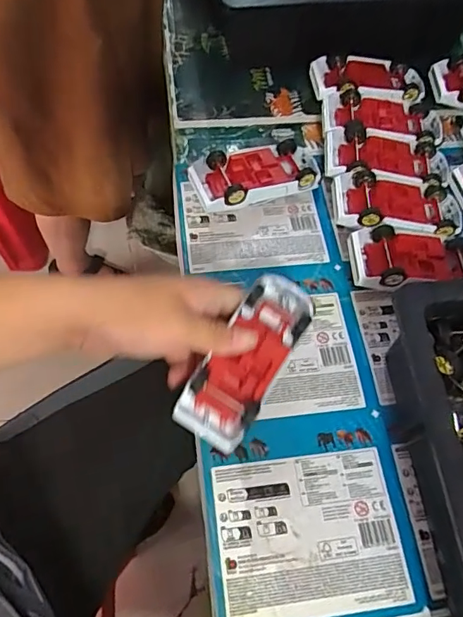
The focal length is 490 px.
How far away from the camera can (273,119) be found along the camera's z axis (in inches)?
21.57

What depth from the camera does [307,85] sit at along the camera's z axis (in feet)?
1.874

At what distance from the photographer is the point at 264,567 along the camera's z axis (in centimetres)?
35.1

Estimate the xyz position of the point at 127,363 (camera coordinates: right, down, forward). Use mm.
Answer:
(-118, 63, 553)

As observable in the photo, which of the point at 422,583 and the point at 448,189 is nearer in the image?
the point at 422,583

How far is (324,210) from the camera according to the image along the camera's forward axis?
50.8 cm

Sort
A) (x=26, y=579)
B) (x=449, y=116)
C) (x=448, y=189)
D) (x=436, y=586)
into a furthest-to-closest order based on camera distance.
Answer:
(x=449, y=116)
(x=448, y=189)
(x=26, y=579)
(x=436, y=586)

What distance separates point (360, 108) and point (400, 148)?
0.067 meters

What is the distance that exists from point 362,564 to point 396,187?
1.090 ft

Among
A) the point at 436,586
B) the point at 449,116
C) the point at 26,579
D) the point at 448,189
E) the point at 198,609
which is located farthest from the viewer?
the point at 198,609

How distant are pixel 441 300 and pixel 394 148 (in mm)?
222

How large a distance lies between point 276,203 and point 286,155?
0.052 m

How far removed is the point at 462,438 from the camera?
356mm

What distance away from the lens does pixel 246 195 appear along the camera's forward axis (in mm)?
464

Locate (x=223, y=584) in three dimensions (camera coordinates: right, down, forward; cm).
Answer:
(-0.6, 19.5, 34.4)

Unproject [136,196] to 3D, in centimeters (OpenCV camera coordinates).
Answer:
(-19.0, -22.6, 98.2)

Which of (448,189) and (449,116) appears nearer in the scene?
(448,189)

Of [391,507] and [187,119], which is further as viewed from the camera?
[187,119]

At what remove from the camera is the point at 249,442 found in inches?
15.35

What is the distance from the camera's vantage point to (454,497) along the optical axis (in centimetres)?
29.7

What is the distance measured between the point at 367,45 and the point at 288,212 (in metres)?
0.249

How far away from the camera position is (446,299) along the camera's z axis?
0.349 m

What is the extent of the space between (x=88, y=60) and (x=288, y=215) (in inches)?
10.83
